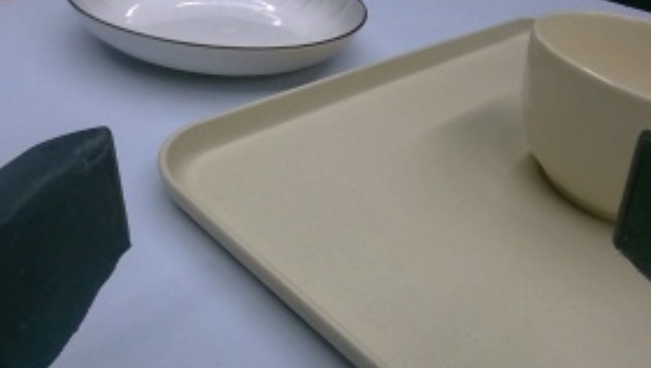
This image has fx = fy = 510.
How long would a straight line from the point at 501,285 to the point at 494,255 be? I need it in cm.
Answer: 1.5
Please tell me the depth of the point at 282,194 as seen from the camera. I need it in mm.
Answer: 205
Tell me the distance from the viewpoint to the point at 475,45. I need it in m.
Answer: 0.369
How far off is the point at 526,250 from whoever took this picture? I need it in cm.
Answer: 19.7
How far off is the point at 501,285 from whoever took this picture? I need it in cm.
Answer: 17.9
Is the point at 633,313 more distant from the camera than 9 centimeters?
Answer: Yes.
